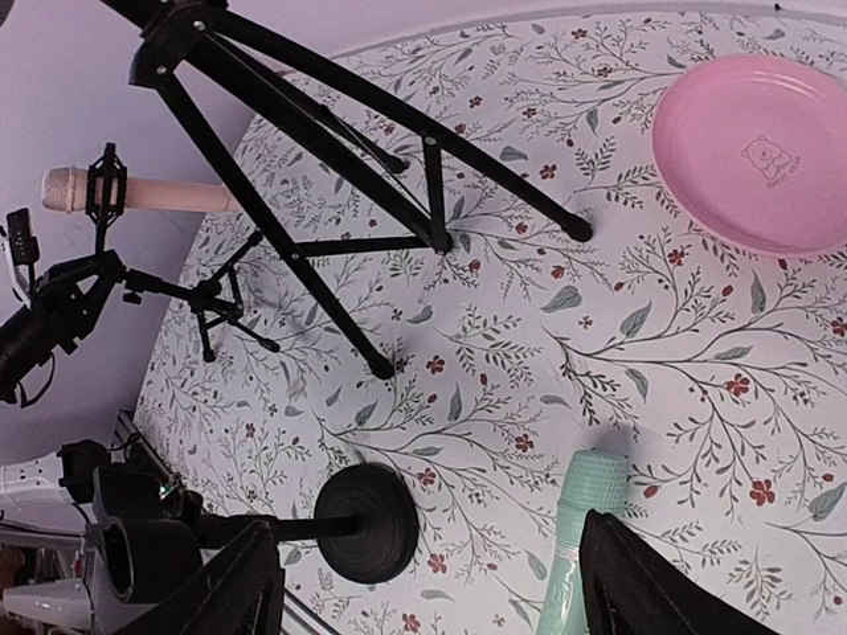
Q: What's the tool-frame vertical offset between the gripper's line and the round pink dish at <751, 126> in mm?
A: Up: 108 millimetres
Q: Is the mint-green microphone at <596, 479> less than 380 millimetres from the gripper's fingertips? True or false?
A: True
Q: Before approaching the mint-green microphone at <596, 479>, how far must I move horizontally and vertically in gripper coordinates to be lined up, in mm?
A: Right: 104 millimetres, down: 110 millimetres
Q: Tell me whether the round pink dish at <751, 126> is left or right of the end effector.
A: Right
